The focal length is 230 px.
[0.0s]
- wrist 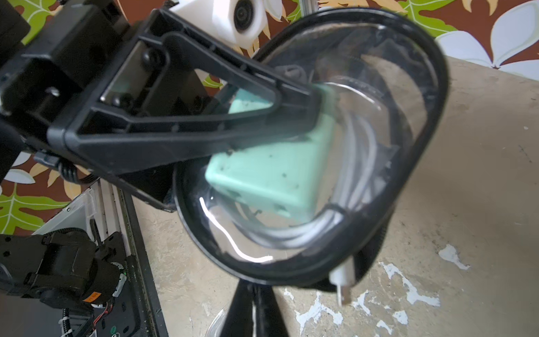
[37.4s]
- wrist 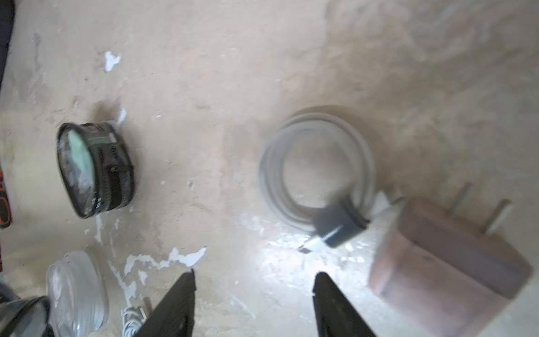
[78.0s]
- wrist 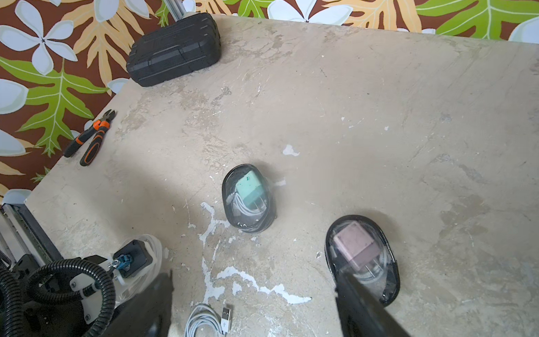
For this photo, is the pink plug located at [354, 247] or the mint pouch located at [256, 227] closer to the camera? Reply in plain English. It looks like the pink plug is nearer.
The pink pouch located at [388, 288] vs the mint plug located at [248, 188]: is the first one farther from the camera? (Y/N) N
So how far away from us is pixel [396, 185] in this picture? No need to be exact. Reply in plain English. Approximately 359 millimetres.
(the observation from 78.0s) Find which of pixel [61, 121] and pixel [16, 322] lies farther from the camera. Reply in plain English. The more distant is pixel [61, 121].
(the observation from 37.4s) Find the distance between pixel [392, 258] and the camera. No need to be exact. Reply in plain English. Somewhere near 113 millimetres.
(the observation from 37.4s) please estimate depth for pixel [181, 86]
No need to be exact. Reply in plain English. It's roughly 194 millimetres from the lens.
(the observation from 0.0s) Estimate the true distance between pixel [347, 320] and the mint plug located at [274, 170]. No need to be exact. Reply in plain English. Roughly 312 millimetres in a straight line.
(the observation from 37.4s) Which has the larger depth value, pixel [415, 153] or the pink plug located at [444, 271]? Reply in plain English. It's pixel [415, 153].
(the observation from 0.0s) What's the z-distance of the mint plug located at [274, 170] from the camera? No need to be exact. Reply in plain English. Somewhere near 77 millimetres.
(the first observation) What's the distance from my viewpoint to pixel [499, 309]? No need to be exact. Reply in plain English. Close to 284 millimetres.
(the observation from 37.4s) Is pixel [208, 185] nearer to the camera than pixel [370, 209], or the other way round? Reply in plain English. Pixel [370, 209] is nearer.
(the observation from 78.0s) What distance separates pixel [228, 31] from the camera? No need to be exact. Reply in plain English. Roughly 635 millimetres from the viewpoint.
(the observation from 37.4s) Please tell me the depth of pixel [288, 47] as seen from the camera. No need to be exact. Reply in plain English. About 147 millimetres.
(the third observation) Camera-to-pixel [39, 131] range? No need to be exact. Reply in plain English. 556 millimetres.
